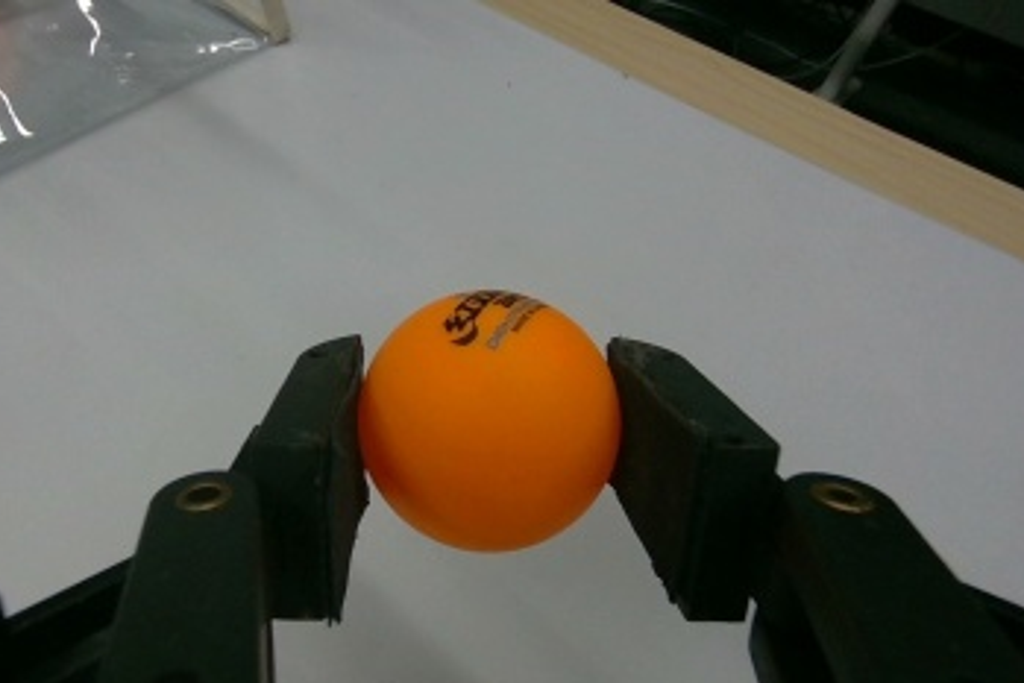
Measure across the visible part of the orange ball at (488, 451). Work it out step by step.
Actual span: about 3.4 cm
Edges: (488, 291), (488, 549)
Span in the image = 549 - 291 = 258 px
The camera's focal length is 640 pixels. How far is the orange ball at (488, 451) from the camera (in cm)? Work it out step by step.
Distance from the camera = focal length * actual span / span in the image = 640 * 3.4 / 258 = 8.4 cm
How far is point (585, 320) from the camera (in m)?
0.223
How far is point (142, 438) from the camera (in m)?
0.188
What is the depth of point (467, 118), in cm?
28.6
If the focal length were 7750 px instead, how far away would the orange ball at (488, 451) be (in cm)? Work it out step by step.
Distance from the camera = focal length * actual span / span in the image = 7750 * 3.4 / 258 = 102.1 cm
